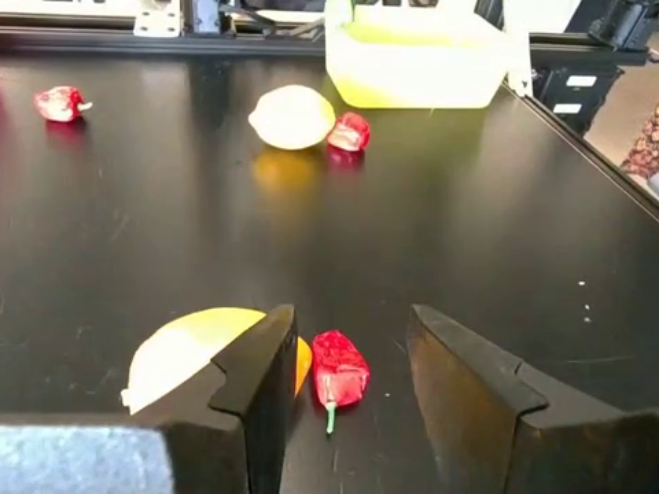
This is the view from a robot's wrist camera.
tool tip to the red pepper at (339, 368) - 4.3 inches
fingertips to the lemon at (291, 118) - 11.3 inches
